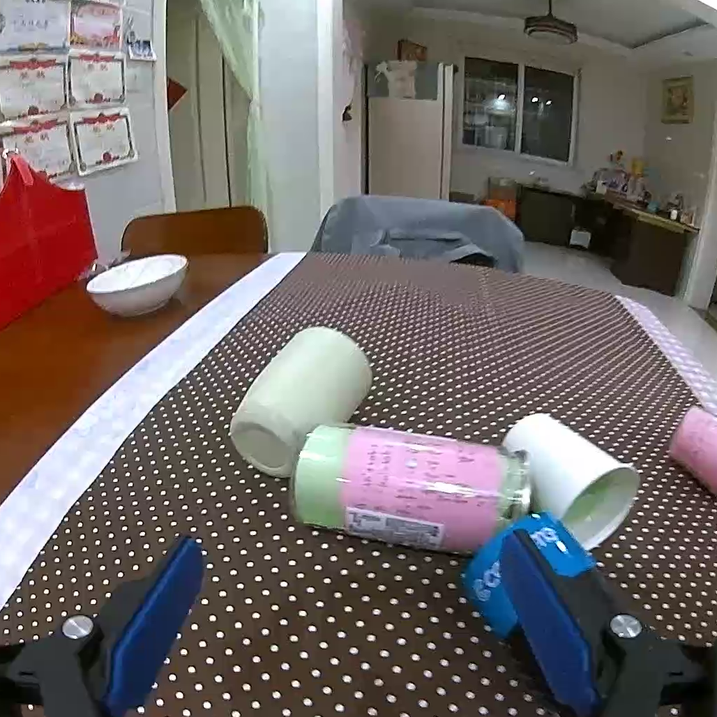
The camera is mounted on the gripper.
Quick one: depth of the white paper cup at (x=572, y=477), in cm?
23.1 centimeters
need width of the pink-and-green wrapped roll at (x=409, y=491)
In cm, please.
6.5 centimeters
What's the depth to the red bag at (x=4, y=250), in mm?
570 millimeters
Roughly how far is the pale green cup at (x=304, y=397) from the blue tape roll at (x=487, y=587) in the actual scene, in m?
0.171 meters
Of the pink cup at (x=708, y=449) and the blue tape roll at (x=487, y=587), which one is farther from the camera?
The pink cup
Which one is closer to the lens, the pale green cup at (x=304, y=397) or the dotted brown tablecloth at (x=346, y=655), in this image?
The dotted brown tablecloth
